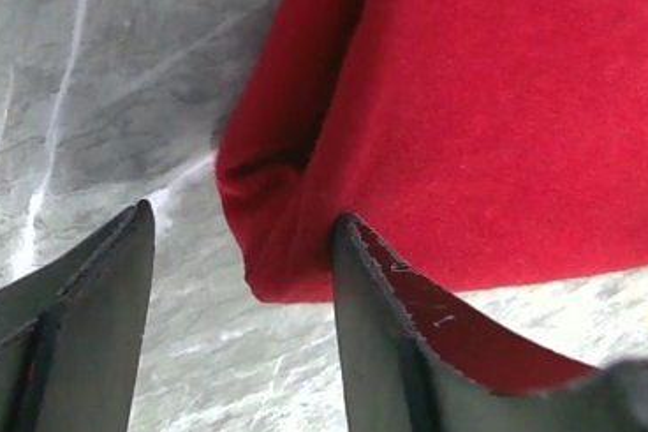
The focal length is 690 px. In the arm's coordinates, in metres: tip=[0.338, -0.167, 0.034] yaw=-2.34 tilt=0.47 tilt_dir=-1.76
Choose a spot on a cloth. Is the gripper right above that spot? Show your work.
Cloth: at (546, 59)
Spot straight below the gripper: (212, 172)
Gap right in the image ~ 0.084 m
Gap up in the image ~ 0.018 m
Image right, in the arm's axes = (cos(yaw), sin(yaw)) = (cos(-2.34), sin(-2.34)) = (-0.696, -0.718)
Image up, in the arm's axes = (-sin(yaw), cos(yaw)) = (0.718, -0.696)
Move = gap right * image right + gap up * image up = 0.084 * (-0.696, -0.718) + 0.018 * (0.718, -0.696) = (-0.046, -0.073) m
Goal = tip + move = (0.338, -0.167) + (-0.046, -0.073) = (0.292, -0.240) m
Distance to move = sqrt((-0.046)**2 + (-0.073)**2) = 0.086 m
Lined up (within 0.02 m)? 0.086 >= 0.02, so no
